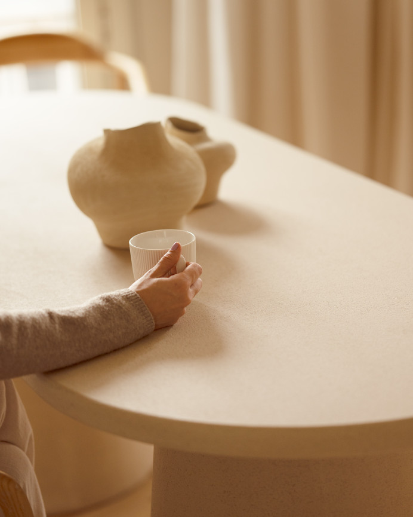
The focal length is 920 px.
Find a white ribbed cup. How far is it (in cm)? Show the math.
Location: (158, 248)
Edge pixels: (131, 255), (195, 241)
Size in pixels = sqrt((195 - 131)^2 + (255 - 241)^2) = 66 px
Physical size ≈ 8.6 cm
Distance from the camera = focal length * physical size / size in pixels = 920 * 8.6 / 66 = 119.9 cm
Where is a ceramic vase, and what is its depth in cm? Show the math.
Location: (135, 181)
Edge pixels: (71, 192), (205, 170)
Size in pixels = sqrt((205 - 71)^2 + (192 - 170)^2) = 136 px
Physical size ≈ 19.3 cm
Distance from the camera = focal length * physical size / size in pixels = 920 * 19.3 / 136 = 130.6 cm
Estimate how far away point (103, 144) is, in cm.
132.7
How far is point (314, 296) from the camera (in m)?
1.183
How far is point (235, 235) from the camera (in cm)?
141.3
